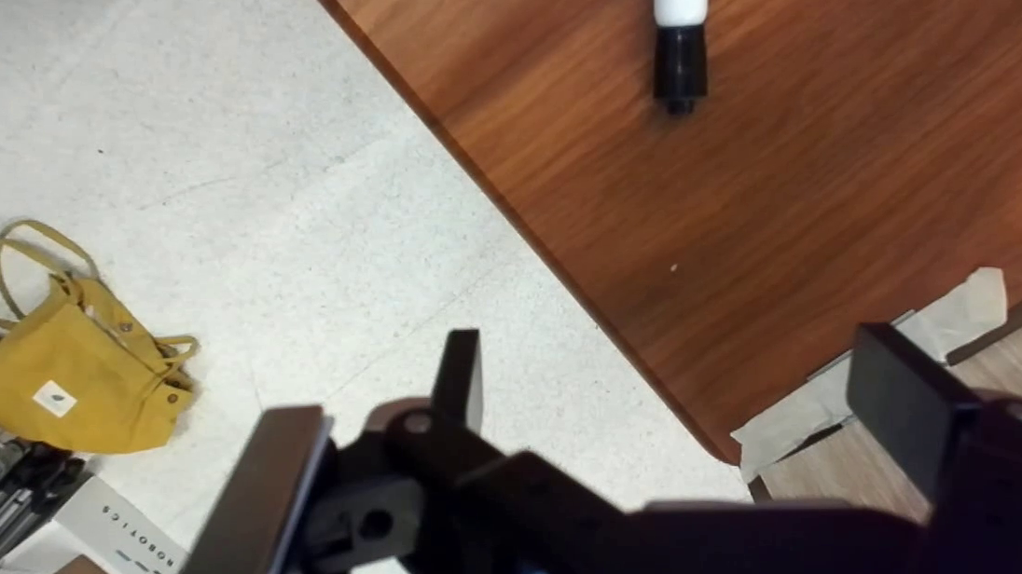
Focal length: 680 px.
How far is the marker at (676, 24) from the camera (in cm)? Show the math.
Actual size ≈ 1.4 cm
Opposite edges: (658, 25), (703, 24)
Size in pixels = √((703 − 658)² + (25 − 24)²) = 45 px
Depth = focal length × actual size ÷ size in pixels = 680 × 1.4 ÷ 45 = 21.2 cm
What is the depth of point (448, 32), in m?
0.228
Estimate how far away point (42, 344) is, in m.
1.035
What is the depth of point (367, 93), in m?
0.979
